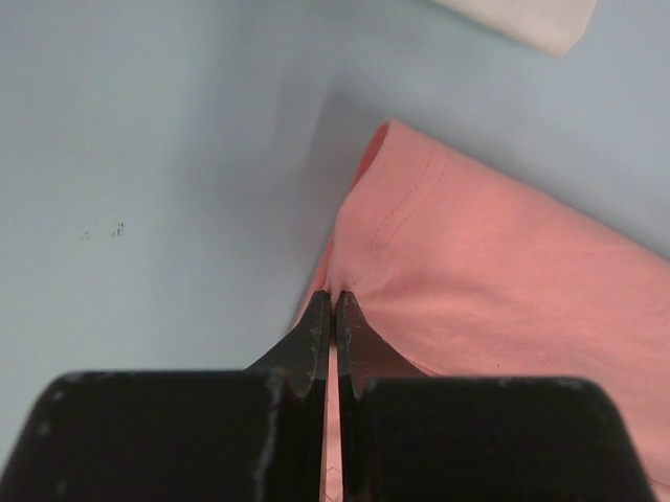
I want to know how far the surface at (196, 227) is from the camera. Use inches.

7.1 inches

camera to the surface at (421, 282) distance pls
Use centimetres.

19.4 centimetres

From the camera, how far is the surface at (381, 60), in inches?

6.6 inches

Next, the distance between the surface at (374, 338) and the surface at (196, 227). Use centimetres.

11.2 centimetres

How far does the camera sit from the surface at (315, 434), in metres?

0.051 metres

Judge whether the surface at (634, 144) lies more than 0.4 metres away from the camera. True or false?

False

